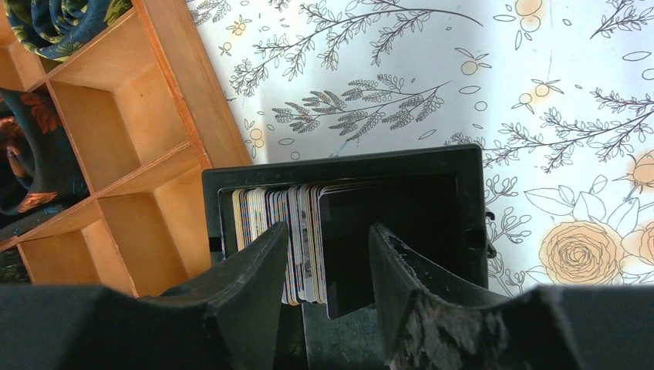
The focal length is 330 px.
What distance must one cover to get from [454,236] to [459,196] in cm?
1.6

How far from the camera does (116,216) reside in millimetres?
218

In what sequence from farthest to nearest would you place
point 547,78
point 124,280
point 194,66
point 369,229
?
point 124,280 → point 194,66 → point 547,78 → point 369,229

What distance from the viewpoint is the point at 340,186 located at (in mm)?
139

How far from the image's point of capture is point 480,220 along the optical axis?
122 mm

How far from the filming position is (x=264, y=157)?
0.748ft

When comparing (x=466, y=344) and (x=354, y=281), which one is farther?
(x=354, y=281)

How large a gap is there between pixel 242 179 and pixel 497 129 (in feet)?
0.465

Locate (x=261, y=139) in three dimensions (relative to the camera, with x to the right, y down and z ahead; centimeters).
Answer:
(-4.7, -3.4, 22.8)

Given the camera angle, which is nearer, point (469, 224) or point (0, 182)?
point (469, 224)

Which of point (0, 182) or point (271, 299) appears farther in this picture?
point (0, 182)

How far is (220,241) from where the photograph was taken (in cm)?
15.4

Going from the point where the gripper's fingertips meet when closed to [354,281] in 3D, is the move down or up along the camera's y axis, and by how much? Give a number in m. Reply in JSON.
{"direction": "down", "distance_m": 0.021}

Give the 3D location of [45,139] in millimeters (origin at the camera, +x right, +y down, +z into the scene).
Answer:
(-173, -30, 201)

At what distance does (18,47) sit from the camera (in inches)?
10.88

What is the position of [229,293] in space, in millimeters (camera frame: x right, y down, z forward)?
(-21, 22, 71)

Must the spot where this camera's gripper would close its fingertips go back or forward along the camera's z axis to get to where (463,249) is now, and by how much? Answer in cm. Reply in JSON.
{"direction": "back", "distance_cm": 2.4}

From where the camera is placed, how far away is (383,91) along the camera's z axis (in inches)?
7.98

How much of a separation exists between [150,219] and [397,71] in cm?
19.9

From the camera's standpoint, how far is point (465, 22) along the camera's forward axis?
0.612 feet

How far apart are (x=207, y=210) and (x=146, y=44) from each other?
139 millimetres

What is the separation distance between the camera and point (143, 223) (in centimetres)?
23.5

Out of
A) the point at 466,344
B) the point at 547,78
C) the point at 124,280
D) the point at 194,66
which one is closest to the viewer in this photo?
the point at 466,344

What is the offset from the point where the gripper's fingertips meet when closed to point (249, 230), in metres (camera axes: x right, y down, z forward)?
(-0.037, 0.001, 0.007)

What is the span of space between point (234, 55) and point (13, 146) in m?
0.162

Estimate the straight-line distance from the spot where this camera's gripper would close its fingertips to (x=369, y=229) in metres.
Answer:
0.020

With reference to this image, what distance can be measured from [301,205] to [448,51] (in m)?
0.126
